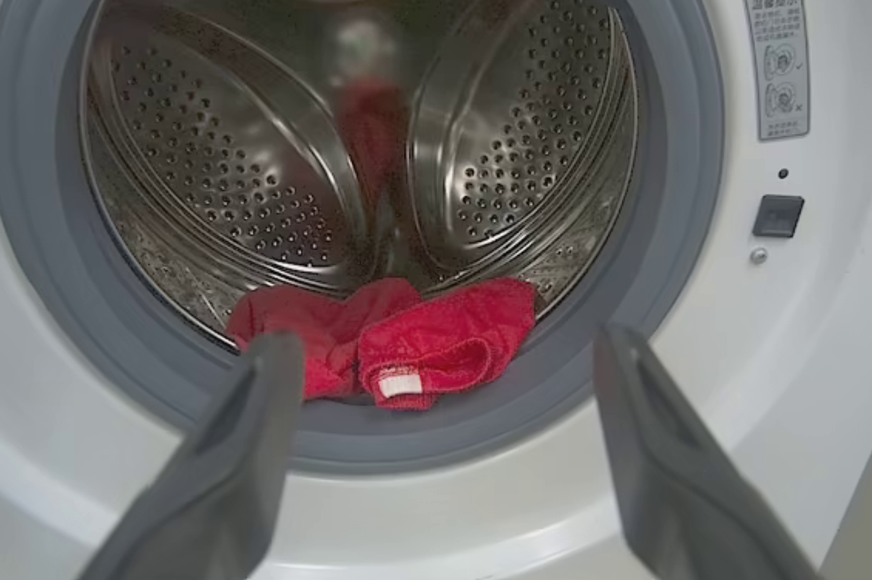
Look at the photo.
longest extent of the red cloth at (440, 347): 4.7 inches.
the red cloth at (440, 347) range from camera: 18.2 inches.
